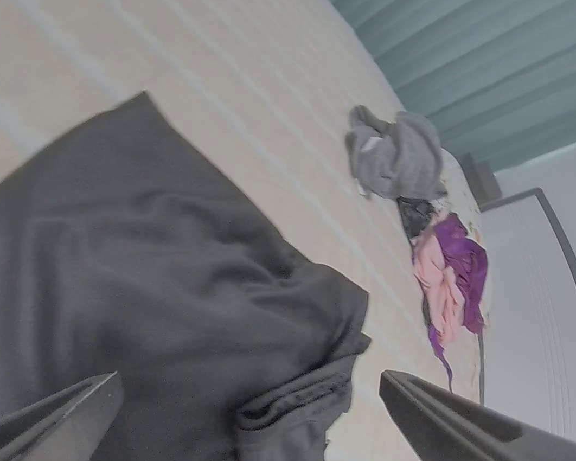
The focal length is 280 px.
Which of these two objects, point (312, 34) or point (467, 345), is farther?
point (467, 345)

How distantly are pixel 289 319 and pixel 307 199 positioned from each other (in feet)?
0.468

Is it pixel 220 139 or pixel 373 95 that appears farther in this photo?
pixel 373 95

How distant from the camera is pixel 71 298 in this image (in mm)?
107

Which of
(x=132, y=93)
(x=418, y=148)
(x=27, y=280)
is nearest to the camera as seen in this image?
(x=27, y=280)

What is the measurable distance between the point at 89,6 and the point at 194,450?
1.115 feet

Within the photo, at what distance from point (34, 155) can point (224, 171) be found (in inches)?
5.53

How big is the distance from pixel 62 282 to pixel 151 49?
21.2 centimetres

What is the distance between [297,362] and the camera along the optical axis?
20.2cm

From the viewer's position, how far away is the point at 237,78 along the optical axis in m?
0.283

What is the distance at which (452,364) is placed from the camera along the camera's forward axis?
1.929 feet

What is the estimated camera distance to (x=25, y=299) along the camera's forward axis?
0.091 m

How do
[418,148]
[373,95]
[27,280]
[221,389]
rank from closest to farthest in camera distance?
1. [27,280]
2. [221,389]
3. [418,148]
4. [373,95]

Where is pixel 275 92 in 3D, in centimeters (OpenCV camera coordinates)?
(-1.3, -17.2, 33.2)

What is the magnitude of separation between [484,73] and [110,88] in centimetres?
168.9

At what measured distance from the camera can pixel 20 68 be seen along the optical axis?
117mm

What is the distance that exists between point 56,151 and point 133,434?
0.509ft

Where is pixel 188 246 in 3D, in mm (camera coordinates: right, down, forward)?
(-61, 10, 165)

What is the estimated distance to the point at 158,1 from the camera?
229 mm

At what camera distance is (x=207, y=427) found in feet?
0.441

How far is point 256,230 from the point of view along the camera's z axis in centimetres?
20.9

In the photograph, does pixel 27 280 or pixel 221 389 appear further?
pixel 221 389

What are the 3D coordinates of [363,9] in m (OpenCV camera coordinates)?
(0.400, -1.092, 1.184)
